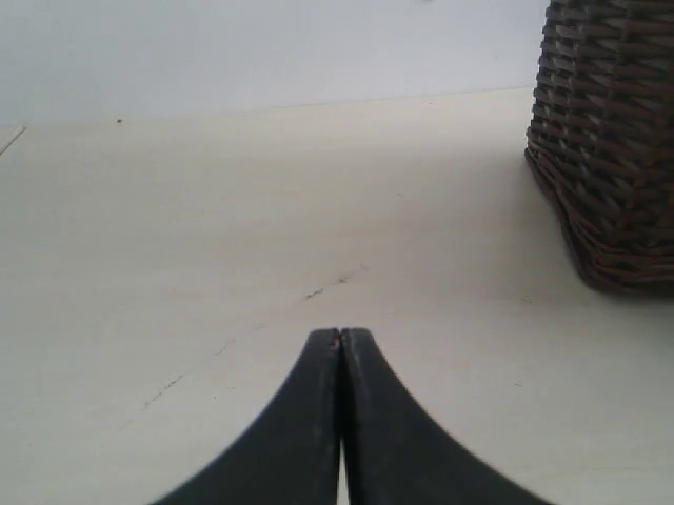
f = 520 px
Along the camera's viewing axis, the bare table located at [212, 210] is 0.475 meters out.
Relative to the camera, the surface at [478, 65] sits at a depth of 0.659 meters.
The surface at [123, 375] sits 0.323 meters from the camera.
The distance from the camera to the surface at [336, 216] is 0.456 meters.
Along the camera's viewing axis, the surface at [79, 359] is 0.337 meters out.
